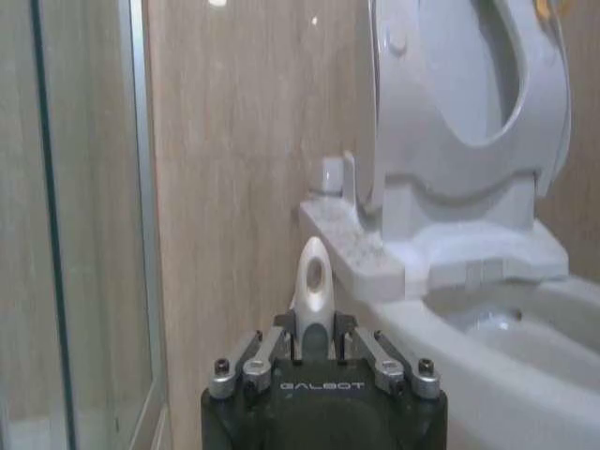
- Check whether the distance from the camera to the brush at <311, 281> is below 320mm. (yes/no)
- Yes
- Please tell me the depth of pixel <440, 142> as seen from the camera.
- 496mm
- I need to know which is nearer the camera, pixel <434, 125> or pixel <262, 200>.
- Pixel <434, 125>
- Camera distance of pixel <25, 54>?
- 330mm
- In three-dimensional space, how far apart are pixel <434, 125> and pixel <22, 194>?
- 551mm
